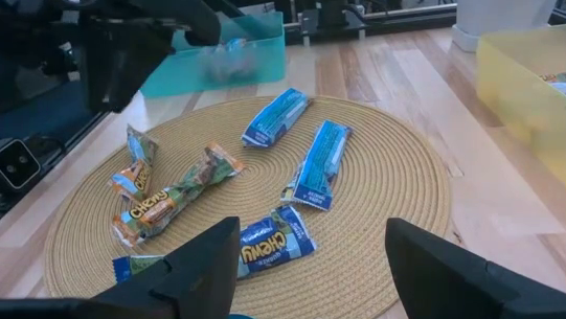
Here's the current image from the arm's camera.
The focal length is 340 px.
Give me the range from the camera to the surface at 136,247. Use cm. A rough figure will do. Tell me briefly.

The surface at 136,247 is at a depth of 27 cm.

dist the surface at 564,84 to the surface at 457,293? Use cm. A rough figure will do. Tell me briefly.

Measured point to point, the surface at 564,84 and the surface at 457,293 are 40 cm apart.

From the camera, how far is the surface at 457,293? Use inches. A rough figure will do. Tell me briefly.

The z-distance from the camera to the surface at 457,293 is 3 in.

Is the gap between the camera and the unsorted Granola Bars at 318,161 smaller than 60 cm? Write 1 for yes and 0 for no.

1

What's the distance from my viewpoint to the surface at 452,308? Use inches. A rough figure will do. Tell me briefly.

The range from the camera to the surface at 452,308 is 3 in.

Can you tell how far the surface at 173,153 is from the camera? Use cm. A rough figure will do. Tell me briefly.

From the viewpoint of this photo, the surface at 173,153 is 39 cm away.

